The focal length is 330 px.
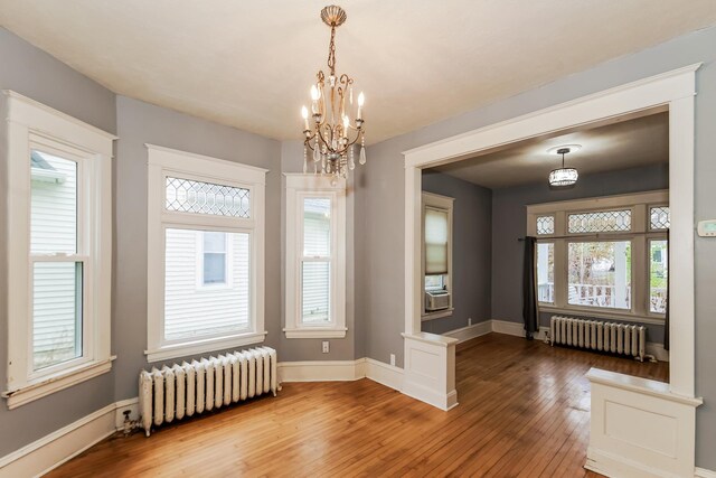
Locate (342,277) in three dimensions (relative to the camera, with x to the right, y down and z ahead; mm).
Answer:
(-189, 475, 4078)

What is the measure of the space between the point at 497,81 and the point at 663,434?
278 cm

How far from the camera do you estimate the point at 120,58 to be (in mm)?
2402

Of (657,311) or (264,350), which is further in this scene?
(657,311)

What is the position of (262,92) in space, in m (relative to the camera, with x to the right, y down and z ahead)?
(-0.84, -1.29, 2.88)

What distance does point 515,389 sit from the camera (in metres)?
3.84

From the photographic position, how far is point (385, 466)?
241 centimetres

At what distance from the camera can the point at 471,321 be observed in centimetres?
625

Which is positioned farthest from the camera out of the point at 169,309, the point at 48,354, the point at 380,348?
the point at 380,348

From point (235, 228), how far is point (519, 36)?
3.11 m

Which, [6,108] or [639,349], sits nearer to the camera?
[6,108]

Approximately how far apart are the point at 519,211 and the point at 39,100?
690cm

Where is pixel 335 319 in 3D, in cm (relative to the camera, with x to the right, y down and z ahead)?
(-29, 101, 407)

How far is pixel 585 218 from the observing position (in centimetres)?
577

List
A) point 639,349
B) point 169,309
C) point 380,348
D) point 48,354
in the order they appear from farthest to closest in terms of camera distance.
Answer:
point 639,349 > point 380,348 > point 169,309 > point 48,354

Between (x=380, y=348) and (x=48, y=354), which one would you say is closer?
(x=48, y=354)

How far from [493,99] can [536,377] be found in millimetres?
3464

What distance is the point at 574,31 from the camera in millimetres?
2090

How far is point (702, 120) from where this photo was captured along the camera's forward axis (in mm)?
2059

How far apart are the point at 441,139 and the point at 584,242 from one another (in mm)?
4020

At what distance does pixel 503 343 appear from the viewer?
5.87 metres

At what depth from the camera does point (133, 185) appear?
3.03 metres

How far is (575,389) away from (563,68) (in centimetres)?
349
